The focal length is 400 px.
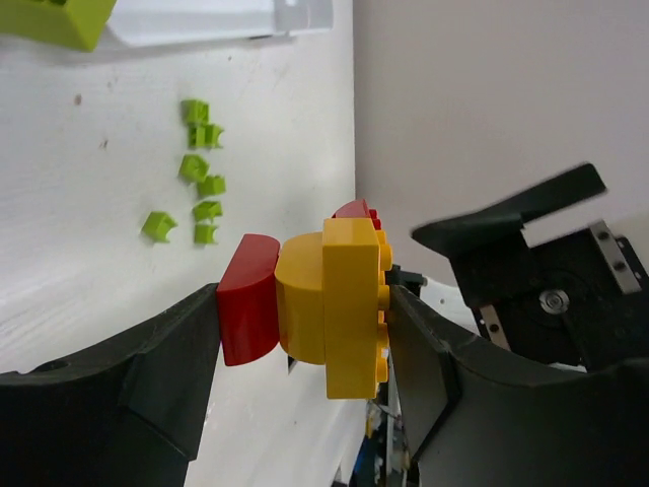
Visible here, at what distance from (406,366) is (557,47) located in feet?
2.32

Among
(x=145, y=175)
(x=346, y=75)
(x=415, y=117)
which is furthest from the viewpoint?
(x=415, y=117)

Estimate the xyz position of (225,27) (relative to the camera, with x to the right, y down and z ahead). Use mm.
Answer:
(-84, -183, 326)

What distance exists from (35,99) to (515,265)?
0.940 ft

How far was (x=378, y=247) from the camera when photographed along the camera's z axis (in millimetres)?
132

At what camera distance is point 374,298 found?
0.14m

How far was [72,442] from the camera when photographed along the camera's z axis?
0.06m

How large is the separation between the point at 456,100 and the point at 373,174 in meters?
0.20

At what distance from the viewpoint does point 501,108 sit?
67.8cm

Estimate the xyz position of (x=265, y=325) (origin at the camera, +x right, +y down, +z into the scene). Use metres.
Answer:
(-0.023, 0.029, 0.150)

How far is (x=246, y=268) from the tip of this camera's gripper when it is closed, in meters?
0.03

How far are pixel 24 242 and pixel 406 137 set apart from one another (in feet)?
2.17

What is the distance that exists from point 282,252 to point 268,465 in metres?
0.41

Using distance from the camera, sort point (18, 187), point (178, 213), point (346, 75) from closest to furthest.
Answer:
point (18, 187) → point (178, 213) → point (346, 75)

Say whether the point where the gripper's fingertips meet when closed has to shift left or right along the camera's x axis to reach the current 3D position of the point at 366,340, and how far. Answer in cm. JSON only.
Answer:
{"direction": "right", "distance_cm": 2.0}

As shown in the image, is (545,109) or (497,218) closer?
(497,218)

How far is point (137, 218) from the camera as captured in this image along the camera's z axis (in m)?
0.26

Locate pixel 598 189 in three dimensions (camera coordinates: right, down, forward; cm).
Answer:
(16.1, -3.5, 23.2)

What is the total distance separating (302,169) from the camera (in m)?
0.52

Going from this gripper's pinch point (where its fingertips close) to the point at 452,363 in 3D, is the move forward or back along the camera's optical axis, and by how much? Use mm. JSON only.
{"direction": "back", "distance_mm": 70}

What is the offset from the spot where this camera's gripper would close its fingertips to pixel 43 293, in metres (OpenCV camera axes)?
(-0.141, 0.007, 0.054)

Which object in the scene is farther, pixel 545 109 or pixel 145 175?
pixel 545 109

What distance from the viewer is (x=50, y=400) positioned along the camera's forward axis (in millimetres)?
54

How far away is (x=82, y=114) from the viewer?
0.710 feet

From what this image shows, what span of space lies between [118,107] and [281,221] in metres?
0.25

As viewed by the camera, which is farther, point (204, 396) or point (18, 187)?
point (18, 187)

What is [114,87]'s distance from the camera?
23.4cm
